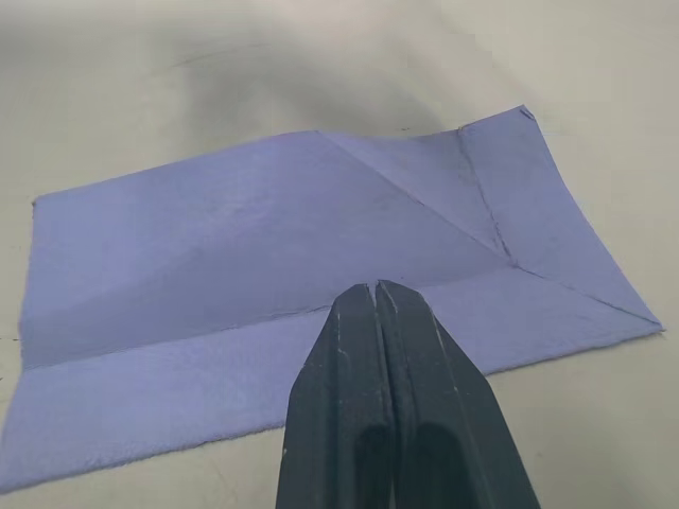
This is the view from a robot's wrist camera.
which is nearer, the surface at (291, 275) or the surface at (462, 88)
The surface at (291, 275).

Need depth of the surface at (32, 320) from the camera.
10.2 centimetres.

What's the depth of the surface at (326, 384) in this frame?
6.1 centimetres.

Depth estimate for the surface at (363, 97), please.
15.6 centimetres.

Is the surface at (172, 175) or the surface at (297, 383) the nearer one?
The surface at (297, 383).

Estimate how far the surface at (297, 383) lies from the surface at (363, 97) in the physical scene.
12.1 centimetres.

